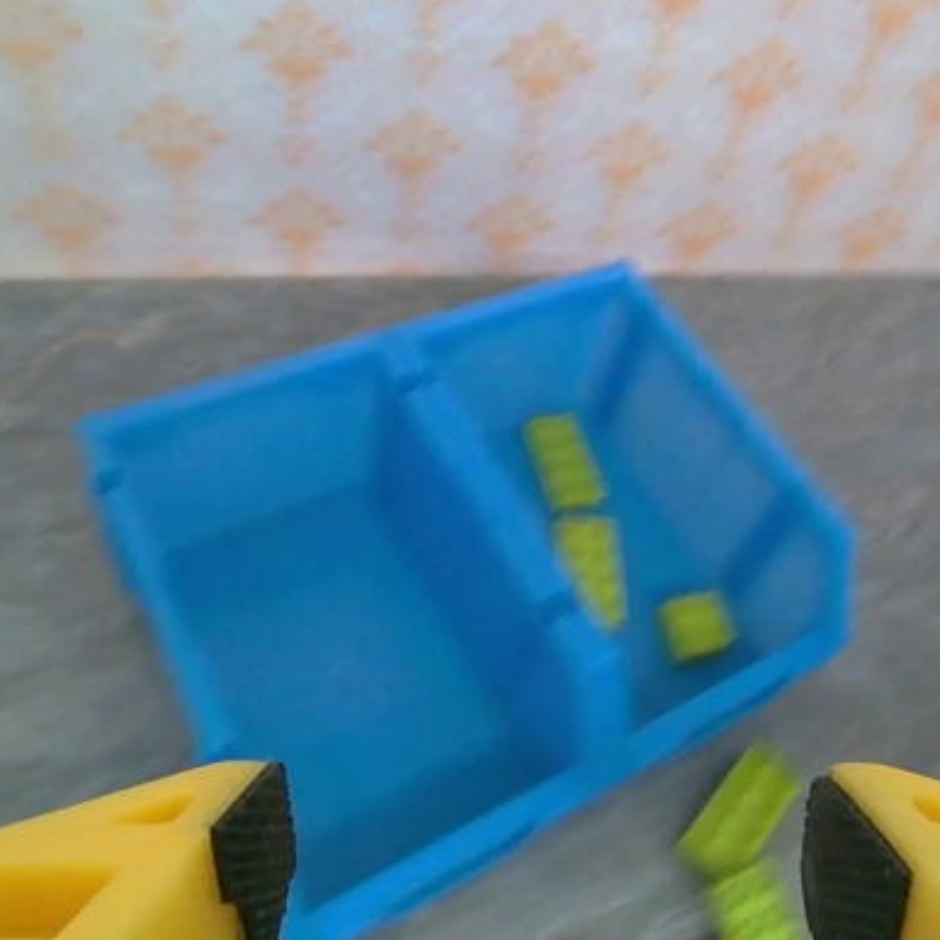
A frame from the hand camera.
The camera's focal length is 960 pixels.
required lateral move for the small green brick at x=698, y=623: right
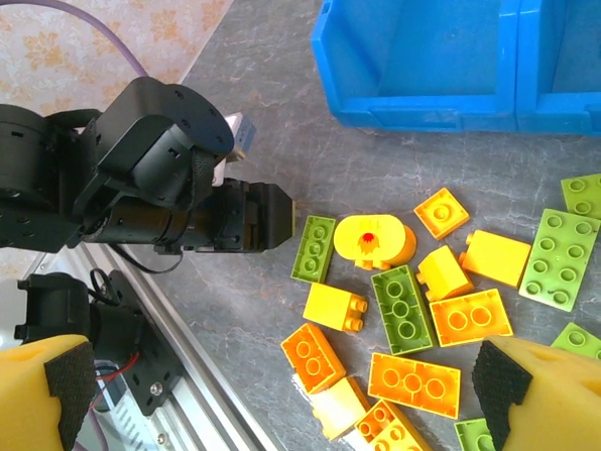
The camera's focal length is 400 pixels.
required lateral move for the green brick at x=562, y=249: right
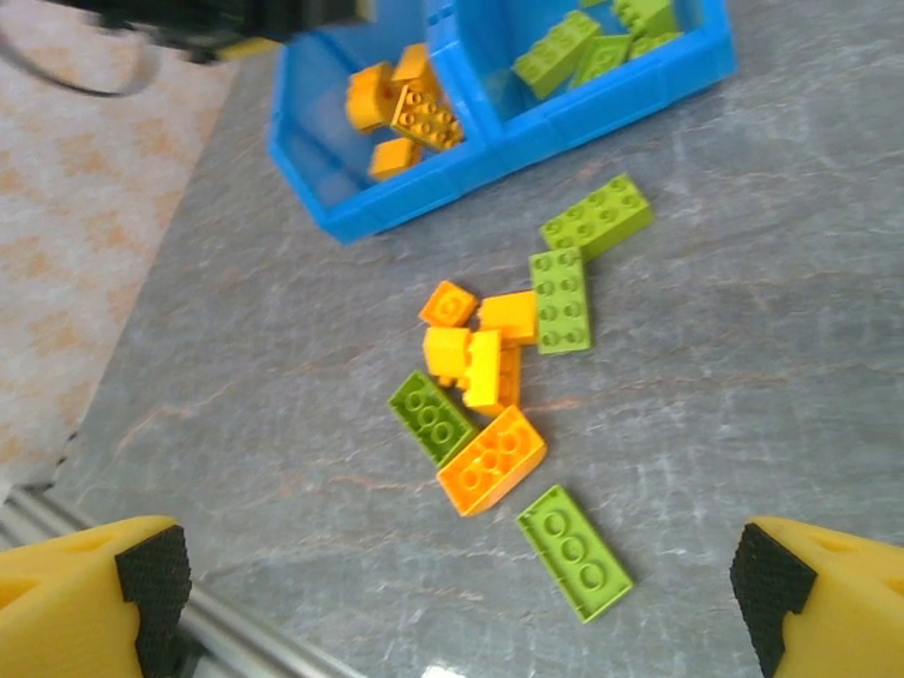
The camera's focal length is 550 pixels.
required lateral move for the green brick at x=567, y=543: right
